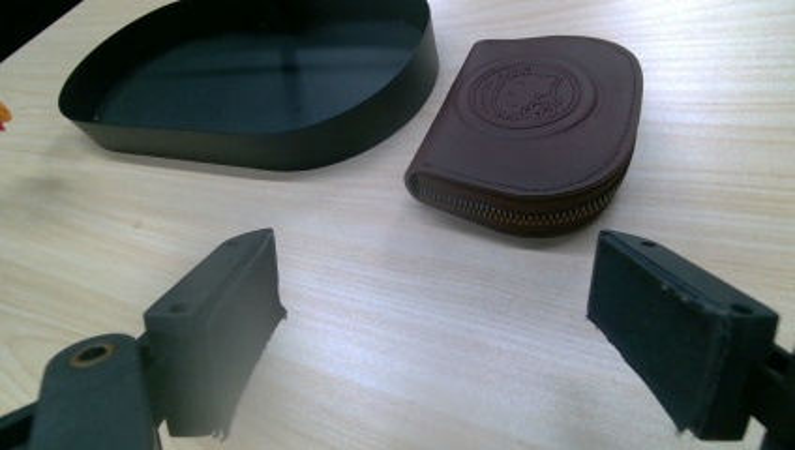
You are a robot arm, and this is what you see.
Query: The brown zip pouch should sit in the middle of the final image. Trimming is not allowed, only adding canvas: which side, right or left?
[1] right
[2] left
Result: 1
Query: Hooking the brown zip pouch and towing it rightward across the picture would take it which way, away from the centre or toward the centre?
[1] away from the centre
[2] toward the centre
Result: 1
